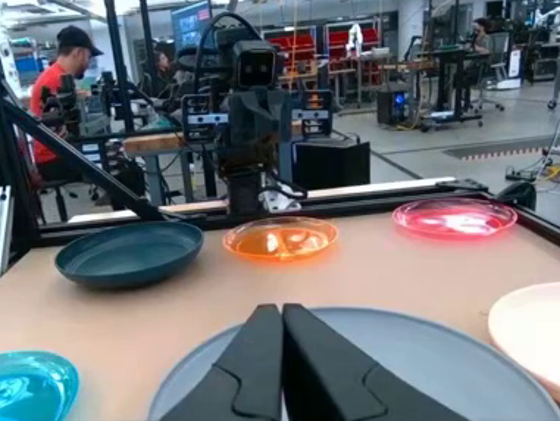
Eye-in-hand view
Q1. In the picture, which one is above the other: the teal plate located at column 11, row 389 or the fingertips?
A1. The fingertips

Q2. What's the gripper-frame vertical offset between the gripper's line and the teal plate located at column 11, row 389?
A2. 192 mm down

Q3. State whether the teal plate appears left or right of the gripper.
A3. Left

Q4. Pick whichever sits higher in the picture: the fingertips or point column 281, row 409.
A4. The fingertips

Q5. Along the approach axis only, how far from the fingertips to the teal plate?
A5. 244 mm

